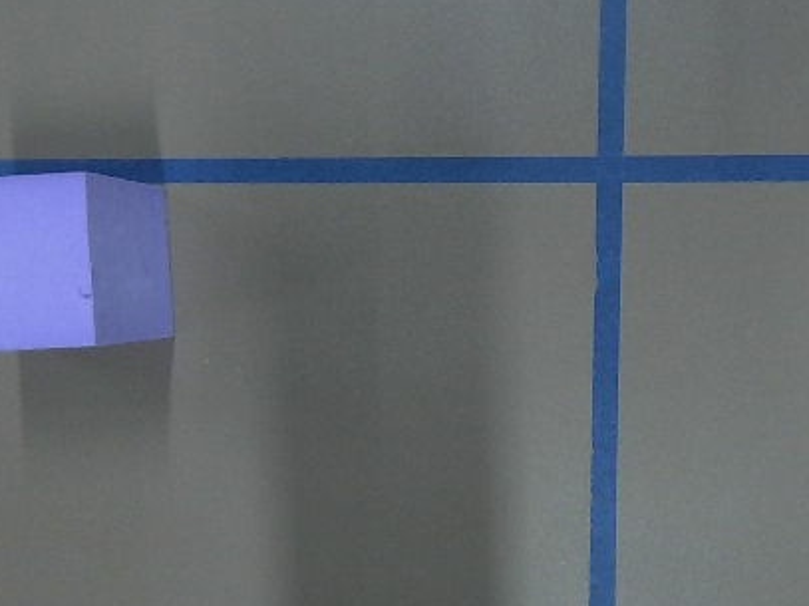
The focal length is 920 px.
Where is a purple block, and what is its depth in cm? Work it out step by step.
Position in the image: (44, 259)
Edge pixels: (42, 173), (51, 348)
Span in the image = √((51 − 42)² + (348 − 173)²) = 175 px
Real span ≈ 6.0 cm
Depth = focal length × real span ÷ span in the image = 920 × 6.0 ÷ 175 = 31.5 cm
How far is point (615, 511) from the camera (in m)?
0.355
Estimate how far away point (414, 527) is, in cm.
36.4
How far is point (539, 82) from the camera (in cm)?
35.4
